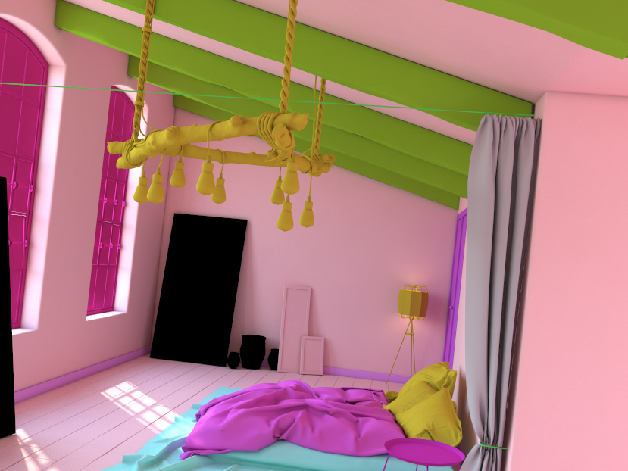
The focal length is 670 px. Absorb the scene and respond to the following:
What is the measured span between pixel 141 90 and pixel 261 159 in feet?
3.09

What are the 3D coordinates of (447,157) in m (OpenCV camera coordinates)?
(1.27, -0.74, 6.36)

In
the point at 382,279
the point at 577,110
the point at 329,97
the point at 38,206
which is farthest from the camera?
the point at 382,279

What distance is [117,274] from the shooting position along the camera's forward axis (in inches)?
375

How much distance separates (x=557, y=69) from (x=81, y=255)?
6.07 meters

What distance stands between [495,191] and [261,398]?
3.14 m

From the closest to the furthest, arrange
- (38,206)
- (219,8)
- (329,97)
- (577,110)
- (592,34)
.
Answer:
(592,34) → (577,110) → (219,8) → (329,97) → (38,206)

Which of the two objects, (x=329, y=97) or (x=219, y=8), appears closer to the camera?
(x=219, y=8)

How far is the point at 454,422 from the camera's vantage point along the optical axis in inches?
222

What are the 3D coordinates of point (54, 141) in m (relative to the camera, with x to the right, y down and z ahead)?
(-2.76, -1.00, 7.22)

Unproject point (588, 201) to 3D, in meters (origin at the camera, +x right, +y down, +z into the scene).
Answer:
(1.63, -0.20, 3.93)

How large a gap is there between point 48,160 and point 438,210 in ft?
17.9

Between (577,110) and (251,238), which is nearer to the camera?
(577,110)

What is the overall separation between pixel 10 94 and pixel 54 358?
114 inches

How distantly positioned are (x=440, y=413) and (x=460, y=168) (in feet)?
7.45

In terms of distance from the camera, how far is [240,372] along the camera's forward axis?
9.61 m

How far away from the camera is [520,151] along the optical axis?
13.3 feet

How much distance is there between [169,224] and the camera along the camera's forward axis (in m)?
10.5

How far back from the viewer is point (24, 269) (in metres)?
7.18

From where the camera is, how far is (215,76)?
6.68m

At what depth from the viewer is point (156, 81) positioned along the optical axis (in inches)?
341

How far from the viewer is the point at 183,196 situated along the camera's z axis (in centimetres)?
1051

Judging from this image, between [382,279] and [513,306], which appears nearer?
[513,306]
